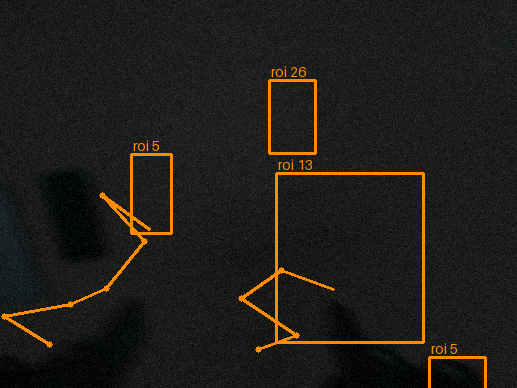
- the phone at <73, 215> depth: 53.5 centimeters
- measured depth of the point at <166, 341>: 58.5 centimeters
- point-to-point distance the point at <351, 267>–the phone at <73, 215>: 50.5 centimeters
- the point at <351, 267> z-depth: 58.1 centimeters
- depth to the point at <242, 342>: 59.3 centimeters
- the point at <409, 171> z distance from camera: 55.9 centimeters
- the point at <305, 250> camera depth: 57.2 centimeters
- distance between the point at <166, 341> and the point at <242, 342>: 14.3 centimeters
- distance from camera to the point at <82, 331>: 57.4 centimeters
